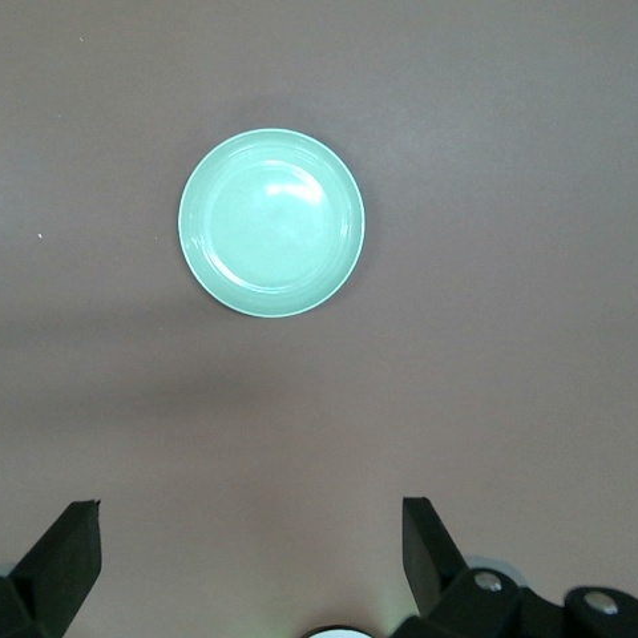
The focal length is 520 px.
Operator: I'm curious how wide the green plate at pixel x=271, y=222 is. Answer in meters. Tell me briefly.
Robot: The real width of the green plate at pixel x=271, y=222 is roughly 0.199 meters.
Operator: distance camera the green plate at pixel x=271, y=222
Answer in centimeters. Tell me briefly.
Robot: The camera is separated from the green plate at pixel x=271, y=222 by 56.9 centimeters.
